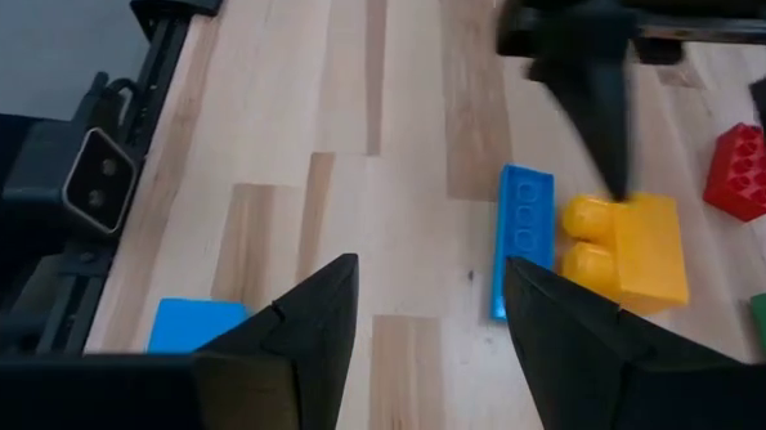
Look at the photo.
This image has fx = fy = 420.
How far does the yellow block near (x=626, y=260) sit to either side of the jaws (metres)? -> 0.116 m to the right
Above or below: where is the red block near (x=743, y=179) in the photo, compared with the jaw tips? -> Above
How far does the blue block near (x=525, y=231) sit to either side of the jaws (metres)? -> 0.068 m to the right
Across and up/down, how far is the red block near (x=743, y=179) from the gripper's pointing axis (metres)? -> 0.222 m to the right, 0.028 m down
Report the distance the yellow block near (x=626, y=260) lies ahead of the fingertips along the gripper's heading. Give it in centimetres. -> About 10.4 cm
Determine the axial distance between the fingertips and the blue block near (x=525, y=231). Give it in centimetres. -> About 13.0 cm
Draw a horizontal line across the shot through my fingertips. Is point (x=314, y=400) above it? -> No
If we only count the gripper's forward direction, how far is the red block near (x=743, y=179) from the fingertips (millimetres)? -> About 166 mm
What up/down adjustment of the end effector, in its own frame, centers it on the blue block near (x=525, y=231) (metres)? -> 0.049 m down
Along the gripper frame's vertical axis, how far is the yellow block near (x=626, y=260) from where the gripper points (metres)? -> 0.055 m down
